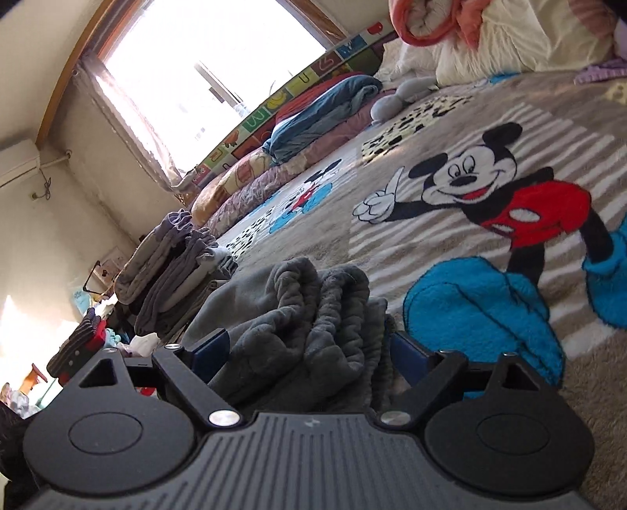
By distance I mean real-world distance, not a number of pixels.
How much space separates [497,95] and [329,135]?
81.7 cm

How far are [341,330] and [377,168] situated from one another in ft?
1.29

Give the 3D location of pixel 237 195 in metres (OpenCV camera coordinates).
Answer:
(-0.347, -0.332, 1.351)

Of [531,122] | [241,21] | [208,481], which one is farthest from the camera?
[241,21]

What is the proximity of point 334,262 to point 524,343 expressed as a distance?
23.1cm

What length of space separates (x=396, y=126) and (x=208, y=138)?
4.754 ft

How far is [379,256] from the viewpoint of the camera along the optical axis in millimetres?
264

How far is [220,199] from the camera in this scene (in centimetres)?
143.2

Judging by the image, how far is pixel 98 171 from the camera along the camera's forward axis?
187.5cm

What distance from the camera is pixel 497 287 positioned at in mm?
142

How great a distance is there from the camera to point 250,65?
147.0 cm

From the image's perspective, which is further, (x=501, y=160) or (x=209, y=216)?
(x=209, y=216)

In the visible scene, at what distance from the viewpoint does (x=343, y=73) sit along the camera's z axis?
52.14 inches

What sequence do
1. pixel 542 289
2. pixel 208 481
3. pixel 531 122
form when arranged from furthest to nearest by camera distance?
pixel 531 122
pixel 542 289
pixel 208 481

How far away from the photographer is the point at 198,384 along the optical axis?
0.226 ft

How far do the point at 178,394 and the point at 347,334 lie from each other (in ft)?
0.31

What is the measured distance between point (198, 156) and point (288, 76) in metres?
0.77

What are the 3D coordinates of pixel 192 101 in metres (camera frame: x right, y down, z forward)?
(-0.767, -1.063, 1.588)

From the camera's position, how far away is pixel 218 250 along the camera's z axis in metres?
0.61

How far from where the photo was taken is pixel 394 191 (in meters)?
0.35

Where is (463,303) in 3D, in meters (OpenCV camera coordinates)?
(0.091, 0.023, 0.155)

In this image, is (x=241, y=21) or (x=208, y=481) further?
(x=241, y=21)

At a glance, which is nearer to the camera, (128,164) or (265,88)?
(265,88)
